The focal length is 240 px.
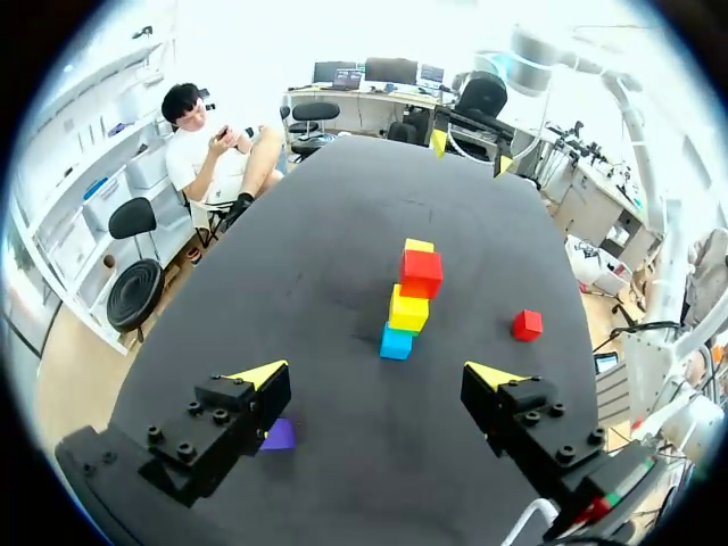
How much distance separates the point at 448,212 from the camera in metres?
0.454

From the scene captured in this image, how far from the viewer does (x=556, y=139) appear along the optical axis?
1.585 m

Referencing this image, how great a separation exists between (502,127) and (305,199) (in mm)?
384

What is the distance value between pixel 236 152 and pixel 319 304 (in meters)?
1.211

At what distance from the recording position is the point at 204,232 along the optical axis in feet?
4.205

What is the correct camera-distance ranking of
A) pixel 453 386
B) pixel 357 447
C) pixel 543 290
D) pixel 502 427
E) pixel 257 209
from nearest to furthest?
pixel 502 427 < pixel 357 447 < pixel 453 386 < pixel 543 290 < pixel 257 209

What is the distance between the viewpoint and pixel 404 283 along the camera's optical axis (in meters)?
0.192

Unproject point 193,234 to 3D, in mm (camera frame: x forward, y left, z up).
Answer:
(1311, 1269, 305)

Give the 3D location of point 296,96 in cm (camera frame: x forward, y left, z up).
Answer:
(213.8, 93.8, 217.8)

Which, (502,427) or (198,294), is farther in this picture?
(198,294)

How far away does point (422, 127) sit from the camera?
6.699 ft

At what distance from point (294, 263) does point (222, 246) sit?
146 mm

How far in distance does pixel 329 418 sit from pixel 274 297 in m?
0.169

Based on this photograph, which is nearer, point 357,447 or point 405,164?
point 357,447

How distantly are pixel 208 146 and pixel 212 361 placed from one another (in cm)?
110.1

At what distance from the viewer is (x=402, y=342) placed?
0.787 feet

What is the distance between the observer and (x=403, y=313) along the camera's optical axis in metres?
0.196

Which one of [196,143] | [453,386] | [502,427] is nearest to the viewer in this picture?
[502,427]

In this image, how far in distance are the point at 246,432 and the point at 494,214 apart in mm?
551

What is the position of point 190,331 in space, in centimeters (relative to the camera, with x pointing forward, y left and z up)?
(24.6, 24.8, -7.2)

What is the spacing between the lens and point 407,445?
199mm

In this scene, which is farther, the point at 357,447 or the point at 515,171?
the point at 515,171

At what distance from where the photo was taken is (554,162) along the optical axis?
5.718 ft
